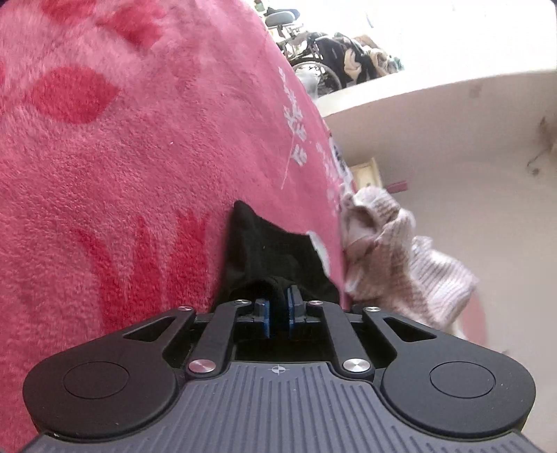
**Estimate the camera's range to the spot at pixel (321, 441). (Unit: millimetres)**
37 millimetres

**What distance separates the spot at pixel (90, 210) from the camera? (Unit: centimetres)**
8.4 centimetres

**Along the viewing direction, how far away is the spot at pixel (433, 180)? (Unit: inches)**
72.8 inches

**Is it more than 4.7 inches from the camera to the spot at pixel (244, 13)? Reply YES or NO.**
YES

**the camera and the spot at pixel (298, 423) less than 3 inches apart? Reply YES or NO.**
YES

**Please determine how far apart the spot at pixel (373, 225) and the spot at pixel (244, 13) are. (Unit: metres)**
0.468 metres

